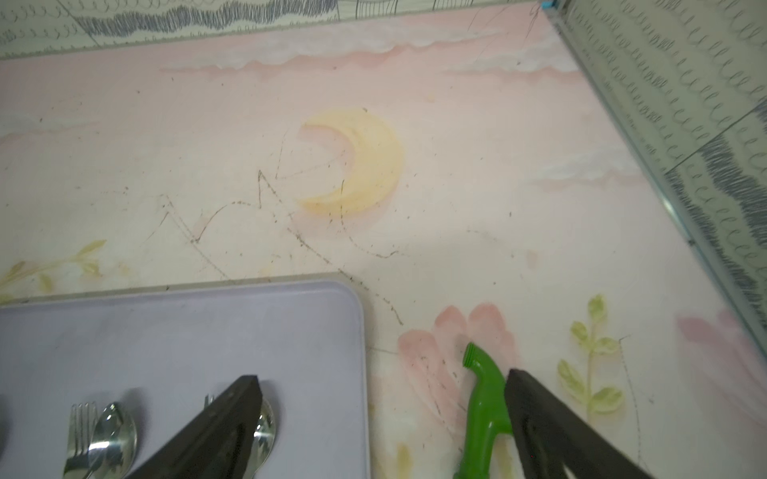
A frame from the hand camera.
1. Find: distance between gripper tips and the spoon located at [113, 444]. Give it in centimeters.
Close to 26.3 centimeters.
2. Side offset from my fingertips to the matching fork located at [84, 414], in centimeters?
Approximately 25.1 centimeters to the left.
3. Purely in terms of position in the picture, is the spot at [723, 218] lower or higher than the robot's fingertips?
The spot at [723, 218] is higher in the picture.
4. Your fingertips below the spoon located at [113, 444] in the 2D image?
No.
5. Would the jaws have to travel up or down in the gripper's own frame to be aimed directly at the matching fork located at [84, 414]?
It's down.
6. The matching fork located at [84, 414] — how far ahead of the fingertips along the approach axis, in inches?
Looks like 2.9 inches.
